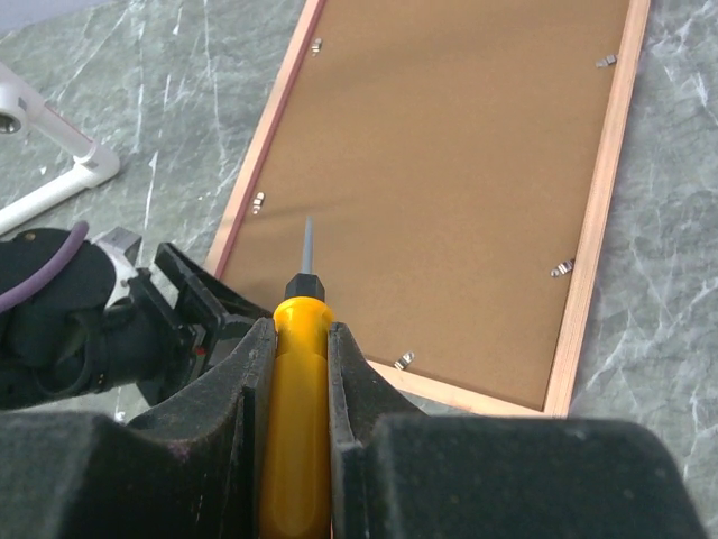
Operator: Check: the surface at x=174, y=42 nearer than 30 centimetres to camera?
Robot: No.
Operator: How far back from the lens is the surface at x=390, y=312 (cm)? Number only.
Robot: 42.0
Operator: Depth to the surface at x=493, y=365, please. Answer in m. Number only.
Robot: 0.390
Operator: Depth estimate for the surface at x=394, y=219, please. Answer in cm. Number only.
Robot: 44.4
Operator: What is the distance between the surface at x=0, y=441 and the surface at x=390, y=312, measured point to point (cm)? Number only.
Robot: 39.3
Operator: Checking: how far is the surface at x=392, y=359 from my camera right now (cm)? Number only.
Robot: 40.9
